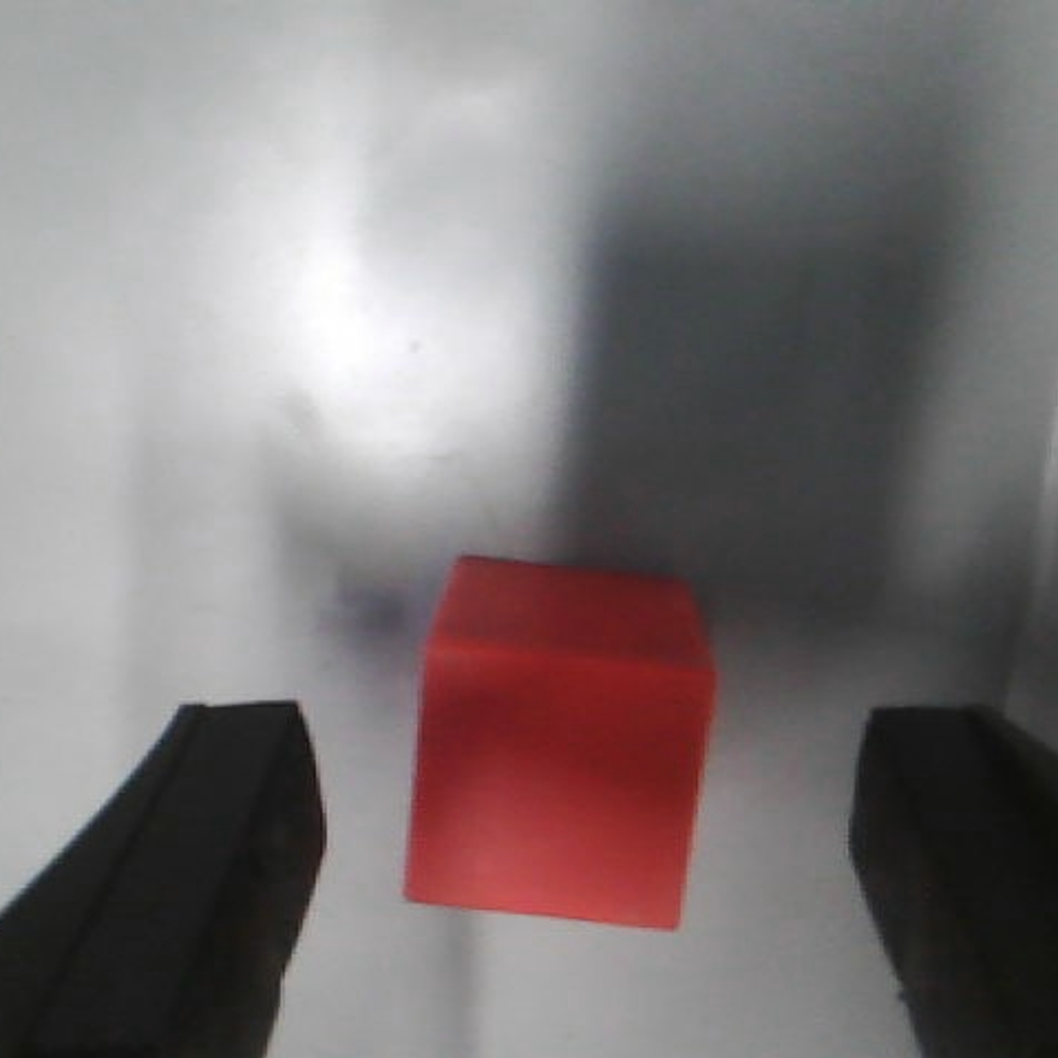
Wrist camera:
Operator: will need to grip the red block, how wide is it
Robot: My estimate is 0.035 meters.
